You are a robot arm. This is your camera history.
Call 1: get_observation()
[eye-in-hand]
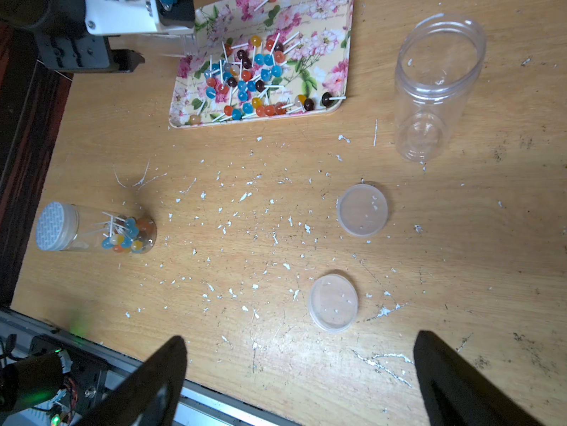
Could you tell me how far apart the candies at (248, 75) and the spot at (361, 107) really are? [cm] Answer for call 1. Straight line: 18.2 centimeters.
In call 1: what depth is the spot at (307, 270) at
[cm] 28.1 centimeters.
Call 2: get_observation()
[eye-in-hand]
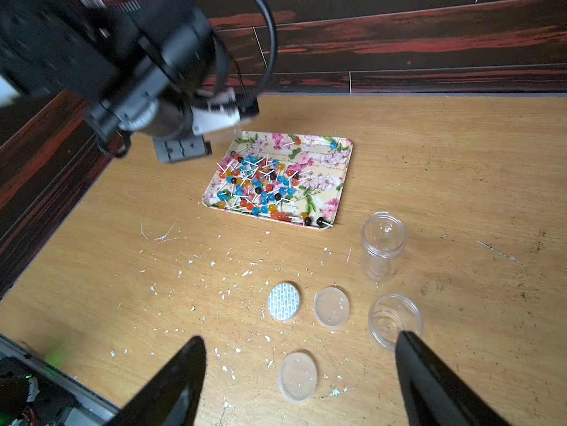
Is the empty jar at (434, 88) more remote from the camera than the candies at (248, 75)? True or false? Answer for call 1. False.
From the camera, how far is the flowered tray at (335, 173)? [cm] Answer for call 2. It's roughly 48.2 centimeters from the lens.
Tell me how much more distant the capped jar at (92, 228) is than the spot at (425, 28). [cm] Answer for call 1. Around 16.7 centimeters, I think.
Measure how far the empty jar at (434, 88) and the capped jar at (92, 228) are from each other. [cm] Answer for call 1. I get 39.9 centimeters.
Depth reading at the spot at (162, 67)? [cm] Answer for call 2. 22.2 centimeters.
